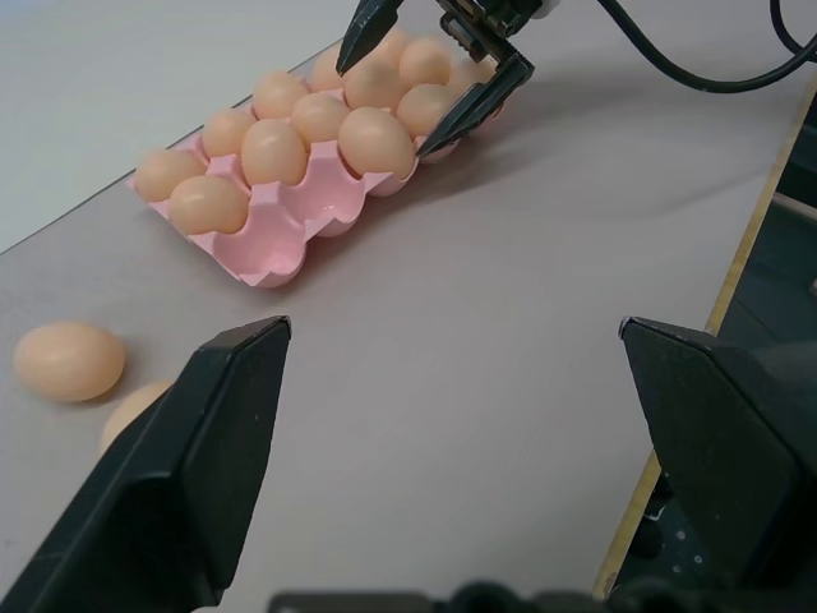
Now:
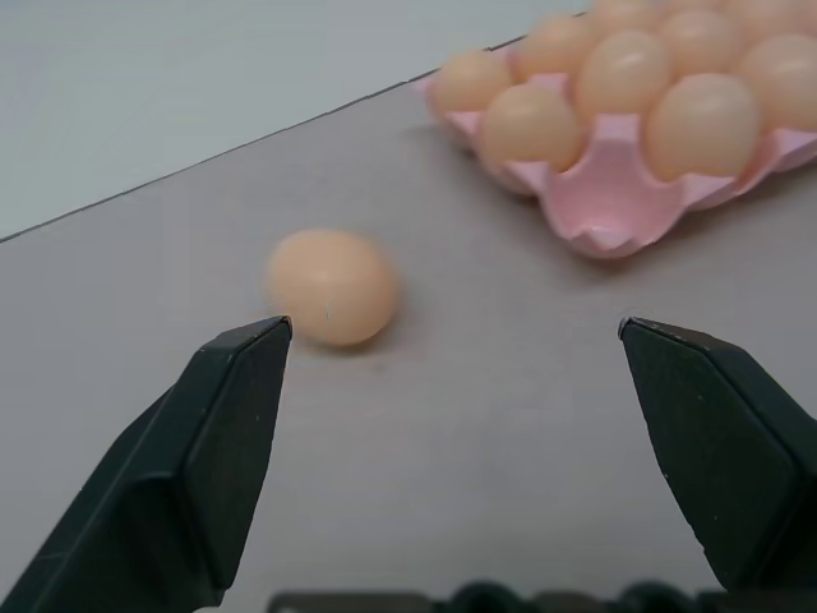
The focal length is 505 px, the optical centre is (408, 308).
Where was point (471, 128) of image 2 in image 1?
[165, 214]
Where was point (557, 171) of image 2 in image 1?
[230, 233]
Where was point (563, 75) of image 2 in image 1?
[233, 156]
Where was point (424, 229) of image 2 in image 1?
[151, 294]
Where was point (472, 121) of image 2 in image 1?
[165, 208]
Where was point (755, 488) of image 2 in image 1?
on the gripper
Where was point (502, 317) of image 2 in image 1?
hidden
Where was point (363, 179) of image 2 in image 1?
[102, 263]
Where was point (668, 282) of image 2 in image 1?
[319, 292]
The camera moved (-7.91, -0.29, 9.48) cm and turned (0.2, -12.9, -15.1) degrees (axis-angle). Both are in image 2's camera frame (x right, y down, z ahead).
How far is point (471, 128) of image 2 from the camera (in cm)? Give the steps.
Match in image 1: (165, 214)
Lens distortion: small
Corrected for the turn = (165, 214) rotated by (-0.2, 12.9, 15.1) degrees = (322, 181)
Parallax in x = 322 − 471 = -149 px
Pixels from centre = 322 − 408 = -86 px
Depth = (focal length × move right − pixels from centre × move ahead) ÷ parallax = (505 × (-7.91) − (-86) × 9.48) ÷ (-149) = (-3994.55 − (-815.28)) ÷ (-149) = -3179.27 ÷ (-149) = 21.3 cm
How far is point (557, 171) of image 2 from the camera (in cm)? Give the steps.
Match in image 1: (230, 233)
Lens distortion: small
Corrected for the turn = (230, 233) rotated by (-0.2, 12.9, 15.1) degrees = (373, 211)
Parallax in x = 373 − 557 = -184 px
Pixels from centre = 373 − 408 = -35 px
Depth = (focal length × move right − pixels from centre × move ahead) ÷ parallax = (505 × (-7.91) − (-35) × 9.48) ÷ (-184) = (-3994.55 − (-331.8)) ÷ (-184) = -3662.75 ÷ (-184) = 19.9 cm
